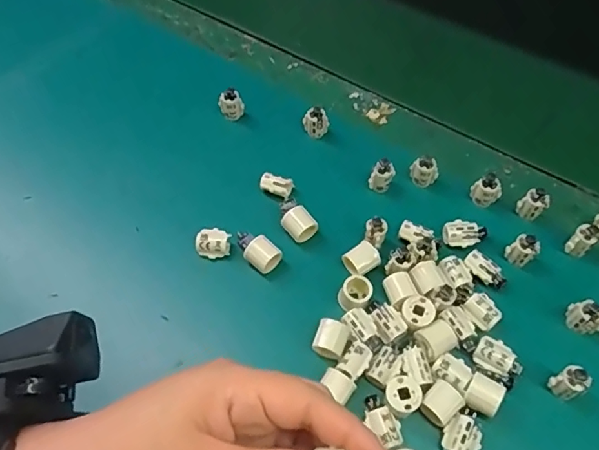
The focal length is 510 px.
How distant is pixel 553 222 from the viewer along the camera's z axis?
373mm

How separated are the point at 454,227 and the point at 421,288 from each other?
0.056m

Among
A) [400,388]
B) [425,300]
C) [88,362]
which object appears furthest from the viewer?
[425,300]

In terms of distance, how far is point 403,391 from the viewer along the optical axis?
0.290 m

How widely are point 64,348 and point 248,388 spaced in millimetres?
84

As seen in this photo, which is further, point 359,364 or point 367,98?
point 367,98

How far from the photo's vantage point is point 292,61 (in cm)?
47.8

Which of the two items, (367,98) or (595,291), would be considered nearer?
(595,291)

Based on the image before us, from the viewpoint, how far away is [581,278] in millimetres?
352

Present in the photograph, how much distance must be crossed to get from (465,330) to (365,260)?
0.076 metres

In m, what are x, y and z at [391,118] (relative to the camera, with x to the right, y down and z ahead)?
(0.079, -0.091, 0.440)

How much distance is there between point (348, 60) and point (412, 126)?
0.285 meters

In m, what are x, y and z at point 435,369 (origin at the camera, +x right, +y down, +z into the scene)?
(0.080, 0.085, 0.302)

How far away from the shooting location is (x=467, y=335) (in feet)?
1.028

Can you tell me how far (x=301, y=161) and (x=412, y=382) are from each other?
0.208 meters

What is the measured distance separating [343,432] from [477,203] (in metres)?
0.239

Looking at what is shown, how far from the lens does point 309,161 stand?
0.420 metres

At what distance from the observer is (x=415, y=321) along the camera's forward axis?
1.031 ft

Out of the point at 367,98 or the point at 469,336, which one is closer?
the point at 469,336

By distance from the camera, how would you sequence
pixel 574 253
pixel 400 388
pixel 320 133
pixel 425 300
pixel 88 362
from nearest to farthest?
pixel 88 362, pixel 400 388, pixel 425 300, pixel 574 253, pixel 320 133

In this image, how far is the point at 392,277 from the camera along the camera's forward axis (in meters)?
0.331

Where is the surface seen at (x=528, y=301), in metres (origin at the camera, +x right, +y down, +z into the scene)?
(0.155, 0.052, 0.345)

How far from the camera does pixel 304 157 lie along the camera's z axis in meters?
0.426
